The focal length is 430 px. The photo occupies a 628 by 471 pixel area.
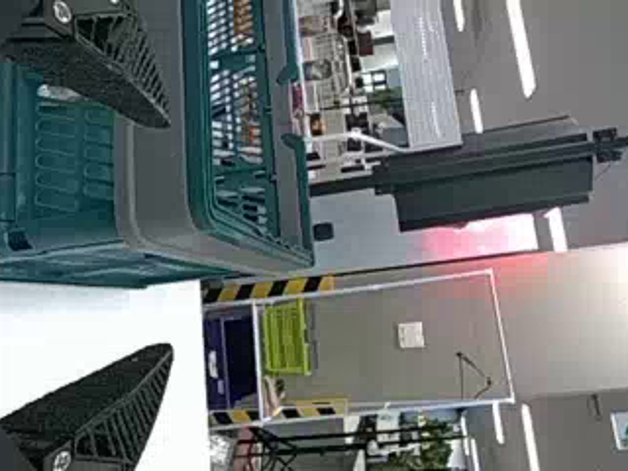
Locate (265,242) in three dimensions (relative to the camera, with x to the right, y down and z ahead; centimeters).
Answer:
(-4.1, 0.6, 37.3)

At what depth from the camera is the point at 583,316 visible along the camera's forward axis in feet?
6.482

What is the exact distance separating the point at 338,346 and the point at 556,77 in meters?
2.982

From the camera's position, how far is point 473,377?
2031 millimetres

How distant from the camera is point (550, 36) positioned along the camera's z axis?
11.604ft

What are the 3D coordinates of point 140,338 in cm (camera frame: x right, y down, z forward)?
(-23.9, 14.3, 60.6)

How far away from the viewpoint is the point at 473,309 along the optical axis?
2086 mm

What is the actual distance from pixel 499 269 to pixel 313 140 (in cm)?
124.8

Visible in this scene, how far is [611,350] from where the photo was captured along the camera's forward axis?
6.313ft

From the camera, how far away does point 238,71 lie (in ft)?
1.941

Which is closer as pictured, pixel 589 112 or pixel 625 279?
pixel 625 279

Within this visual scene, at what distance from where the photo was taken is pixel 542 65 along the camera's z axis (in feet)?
12.147

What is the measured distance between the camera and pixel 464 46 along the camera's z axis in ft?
20.583

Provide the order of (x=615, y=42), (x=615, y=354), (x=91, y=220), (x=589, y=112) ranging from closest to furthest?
(x=91, y=220) < (x=615, y=354) < (x=615, y=42) < (x=589, y=112)

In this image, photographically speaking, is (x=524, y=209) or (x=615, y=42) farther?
(x=615, y=42)

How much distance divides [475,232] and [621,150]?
881mm

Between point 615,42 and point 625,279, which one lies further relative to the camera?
point 615,42

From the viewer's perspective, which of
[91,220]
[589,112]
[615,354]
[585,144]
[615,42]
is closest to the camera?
[91,220]

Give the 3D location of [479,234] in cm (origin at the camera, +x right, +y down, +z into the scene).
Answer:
(86.6, -0.6, 216.7)

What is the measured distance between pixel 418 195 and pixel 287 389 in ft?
4.259

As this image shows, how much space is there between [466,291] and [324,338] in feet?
2.516

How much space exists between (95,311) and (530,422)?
3758mm

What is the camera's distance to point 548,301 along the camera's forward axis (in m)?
2.027
